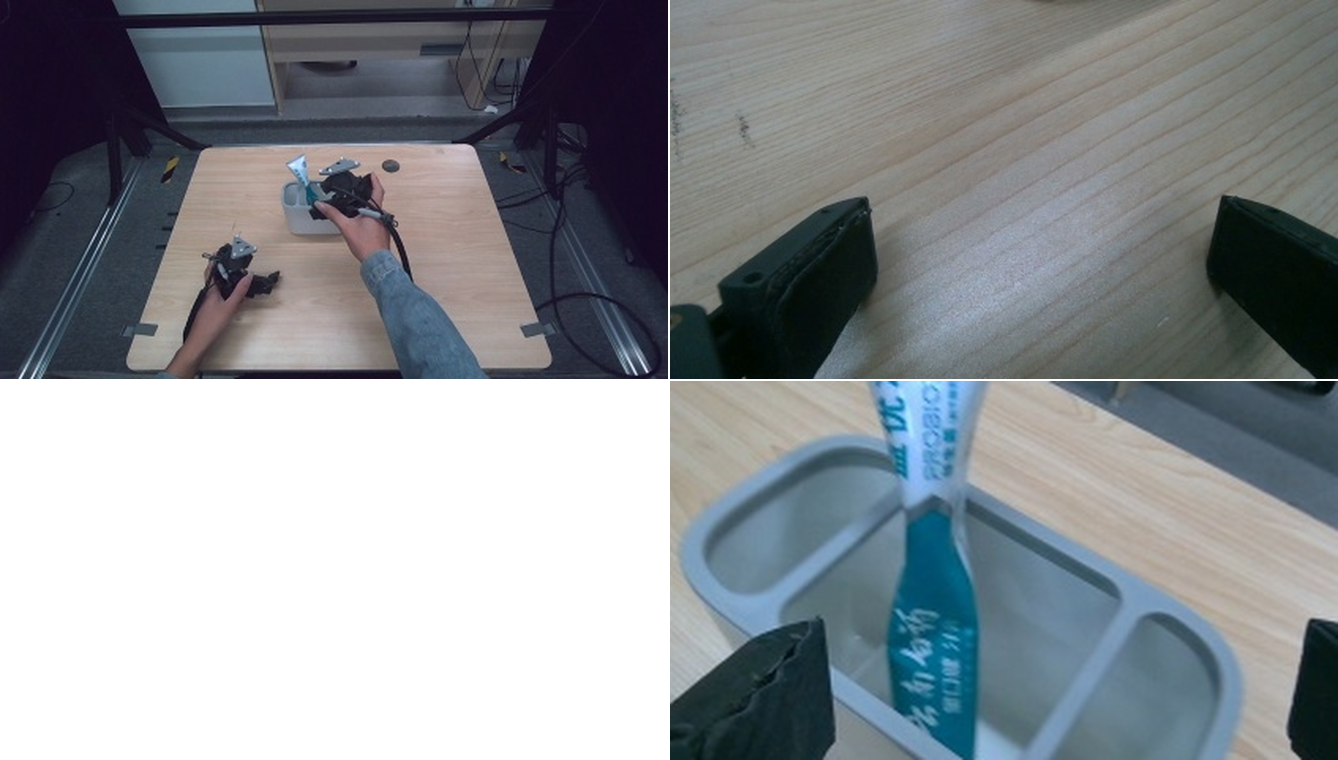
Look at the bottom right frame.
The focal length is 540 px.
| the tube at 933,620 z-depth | 15.6 centimeters |
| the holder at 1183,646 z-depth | 14.7 centimeters |
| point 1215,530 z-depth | 33.8 centimeters |
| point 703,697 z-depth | 6.5 centimeters |
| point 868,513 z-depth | 16.0 centimeters |
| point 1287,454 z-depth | 139.7 centimeters |
